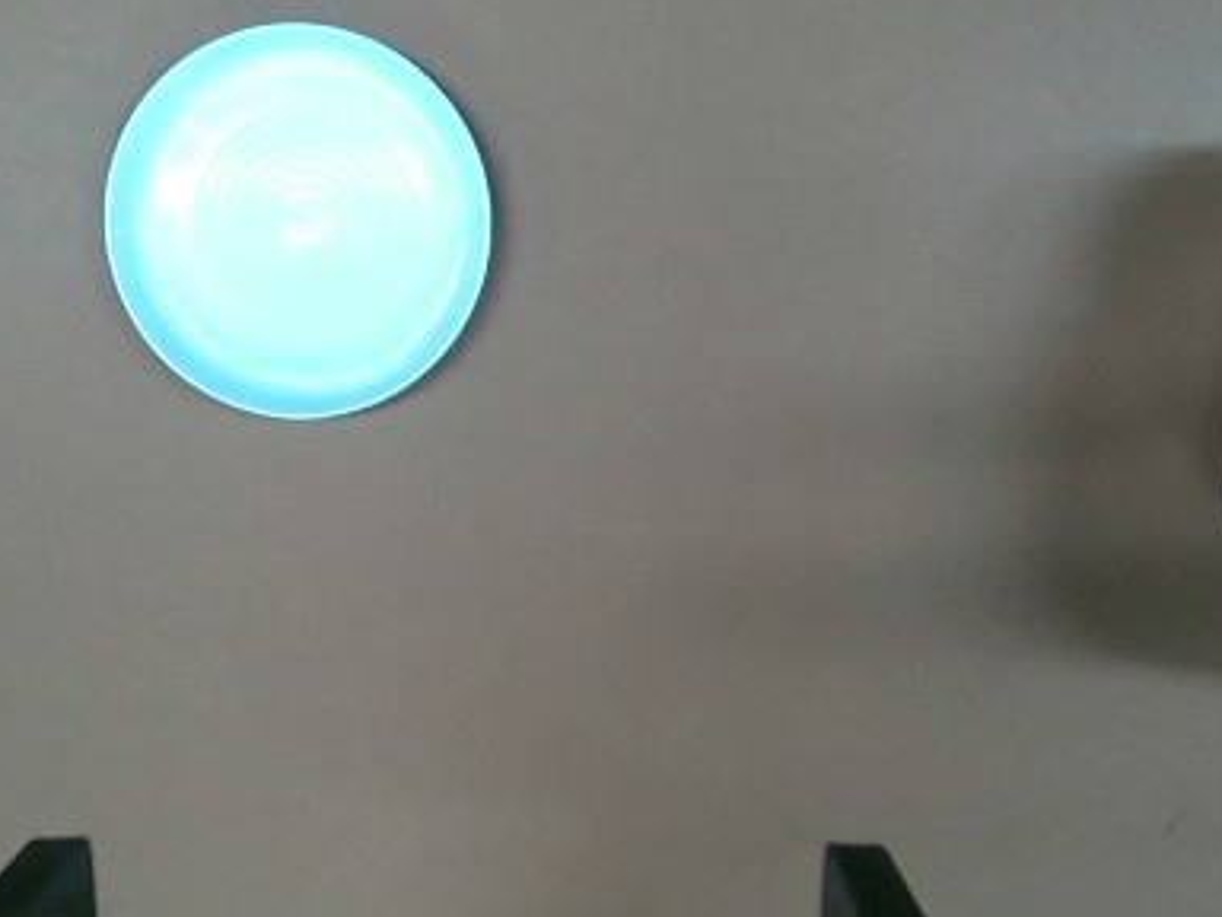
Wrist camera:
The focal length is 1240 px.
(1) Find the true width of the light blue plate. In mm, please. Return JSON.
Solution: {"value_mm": 185}
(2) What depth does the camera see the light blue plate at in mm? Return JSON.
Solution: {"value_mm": 592}
